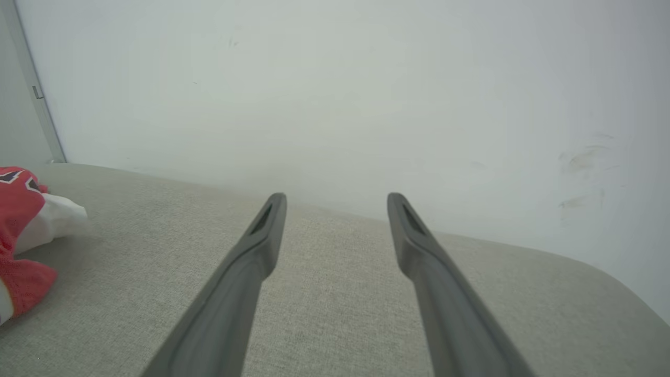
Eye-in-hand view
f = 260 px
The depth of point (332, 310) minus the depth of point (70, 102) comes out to -18 in.
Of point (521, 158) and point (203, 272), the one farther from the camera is point (521, 158).
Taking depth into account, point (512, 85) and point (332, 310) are 20 in apart.
